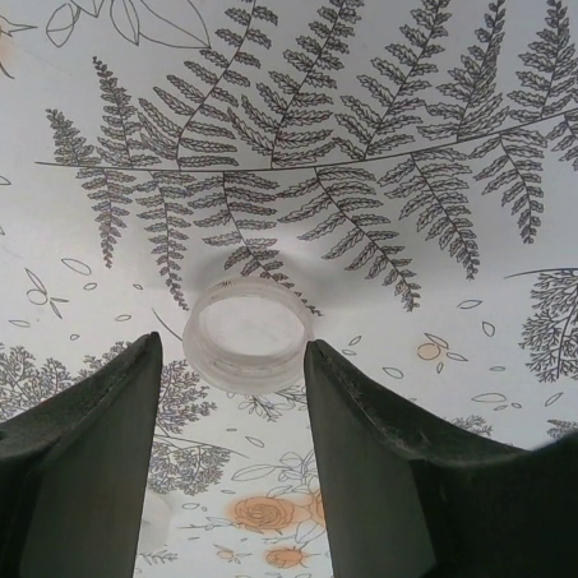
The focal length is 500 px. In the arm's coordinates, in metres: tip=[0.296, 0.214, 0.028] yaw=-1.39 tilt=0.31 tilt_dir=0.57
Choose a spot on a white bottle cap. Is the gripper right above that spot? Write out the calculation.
White bottle cap: at (248, 332)
Going straight down, the gripper lands at: (238, 312)
Offset right in the image ≈ 0.003 m
Offset up in the image ≈ -0.009 m
Image right, in the arm's axes = (cos(yaw), sin(yaw)) = (cos(-1.39), sin(-1.39)) = (0.180, -0.984)
Image up, in the arm's axes = (-sin(yaw), cos(yaw)) = (0.984, 0.180)
Move = offset right × image right + offset up × image up = 0.003 × (0.180, -0.984) + (-0.009) × (0.984, 0.180) = (-0.008, -0.005) m
Goal = tip + move = (0.296, 0.214) + (-0.008, -0.005) = (0.288, 0.209) m
Length of the move = √((-0.008)² + (-0.005)²) = 0.009 m
Lined up (within 0.02 m)? 0.009 < 0.02, so yes
